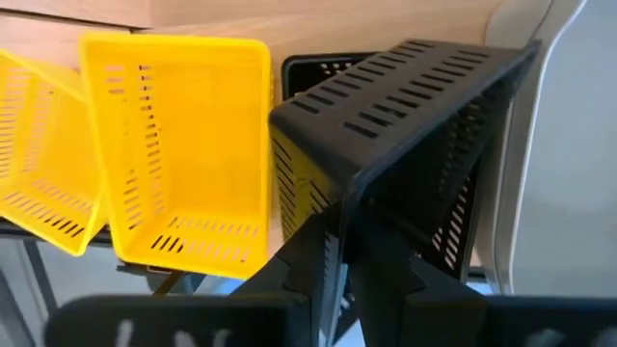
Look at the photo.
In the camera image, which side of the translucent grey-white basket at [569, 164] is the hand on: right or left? Left
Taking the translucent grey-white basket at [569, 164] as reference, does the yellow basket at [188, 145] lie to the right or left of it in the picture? Left
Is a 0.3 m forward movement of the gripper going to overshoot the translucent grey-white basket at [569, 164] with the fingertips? Yep
